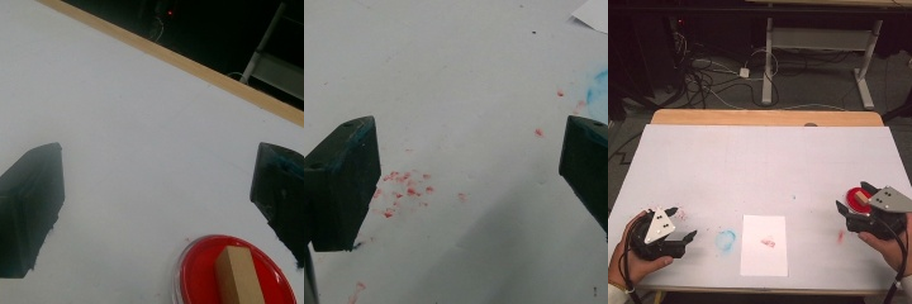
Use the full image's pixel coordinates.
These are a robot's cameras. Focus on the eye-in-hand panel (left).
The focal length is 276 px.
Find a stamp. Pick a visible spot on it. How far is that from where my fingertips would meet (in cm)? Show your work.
Where the fingertips would meet: at (158, 167), depth ≈ 11.2 cm
Stamp: at (236, 276), depth ≈ 15.4 cm
Forward = object depth − fingertip depth = 15.4 − 11.2 = 4.2 cm
Right of the fingertips ≈ 4.7 cm
Down from the fingertips ≈ 6.4 cm
Distance = √(forward² + right² + down²) = √(4.2² + 4.7² + 6.4²) = 9.0 cm
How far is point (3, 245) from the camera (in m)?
0.07
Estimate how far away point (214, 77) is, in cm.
47.4
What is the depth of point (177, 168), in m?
0.27
